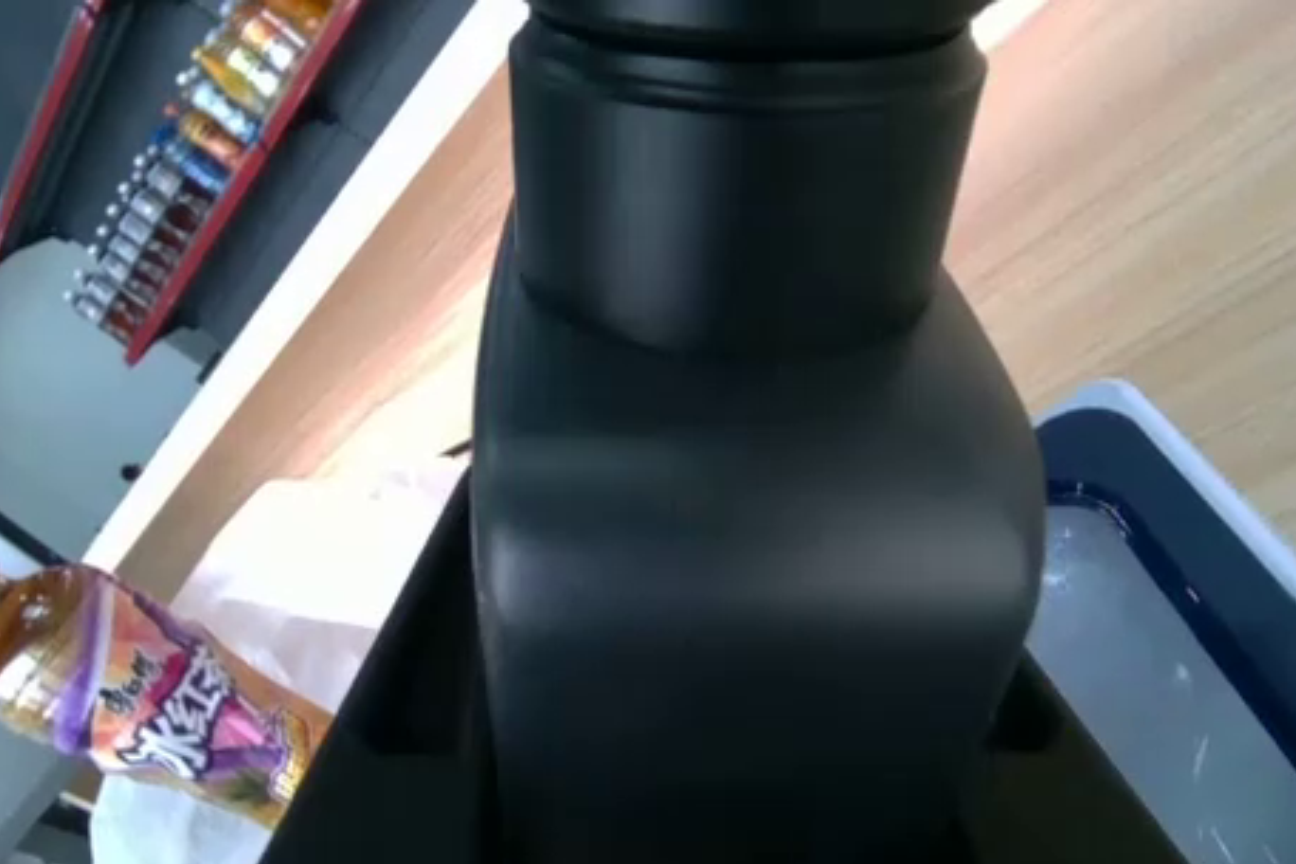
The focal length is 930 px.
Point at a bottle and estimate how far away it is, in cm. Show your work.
Pixel: (103, 677)
Opposite edges: (67, 751), (147, 597)
Size in pixels = √((147 - 67)² + (751 - 597)²) = 174 px
Actual size ≈ 5.6 cm
Distance from the camera = focal length × actual size / size in pixels = 930 × 5.6 / 174 = 29.9 cm
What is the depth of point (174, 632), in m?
0.327
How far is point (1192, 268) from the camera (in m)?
0.223
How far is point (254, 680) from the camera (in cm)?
34.2
